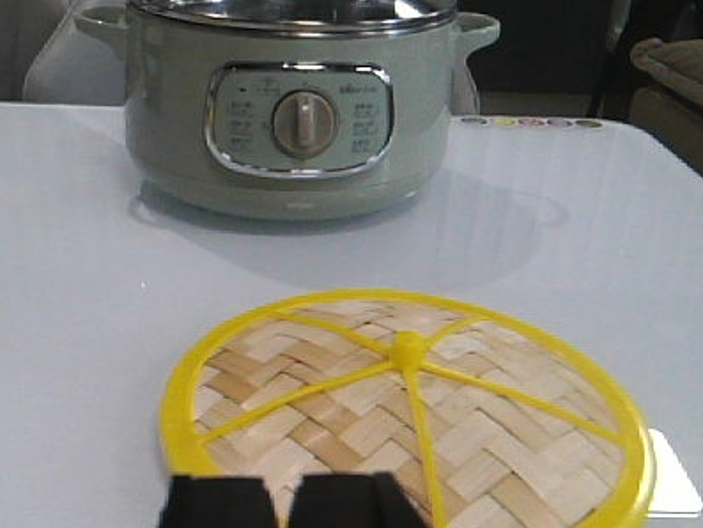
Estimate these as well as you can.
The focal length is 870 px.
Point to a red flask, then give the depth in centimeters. not in frame
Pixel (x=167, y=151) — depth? approx. 59.0 cm
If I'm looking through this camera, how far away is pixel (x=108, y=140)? approx. 75.9 cm
